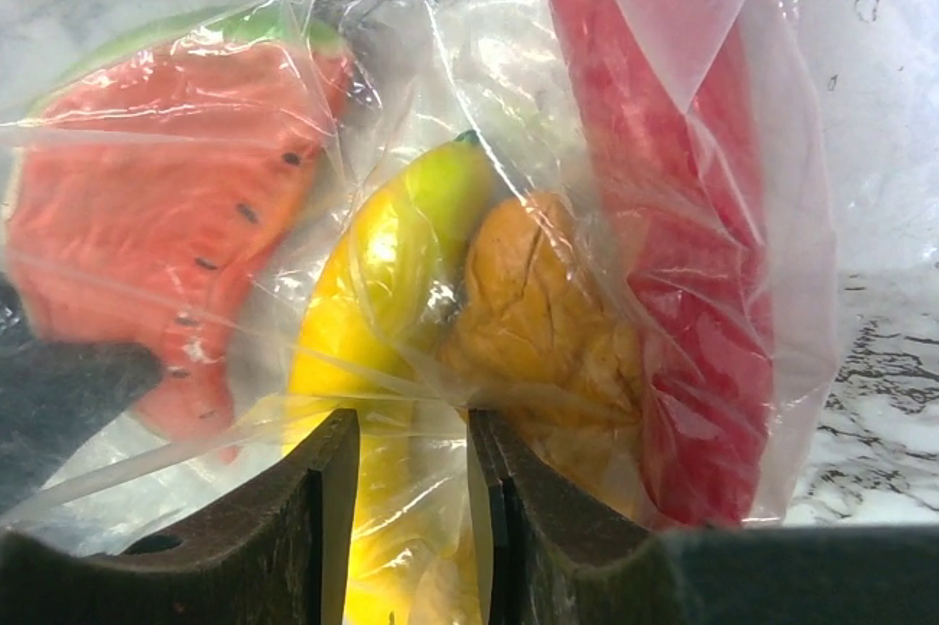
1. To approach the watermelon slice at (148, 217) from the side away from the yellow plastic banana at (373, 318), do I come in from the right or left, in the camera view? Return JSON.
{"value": "left"}
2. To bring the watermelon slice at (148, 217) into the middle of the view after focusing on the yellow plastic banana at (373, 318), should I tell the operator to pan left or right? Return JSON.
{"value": "left"}
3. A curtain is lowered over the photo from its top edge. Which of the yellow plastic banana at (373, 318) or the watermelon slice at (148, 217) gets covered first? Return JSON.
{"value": "the watermelon slice"}
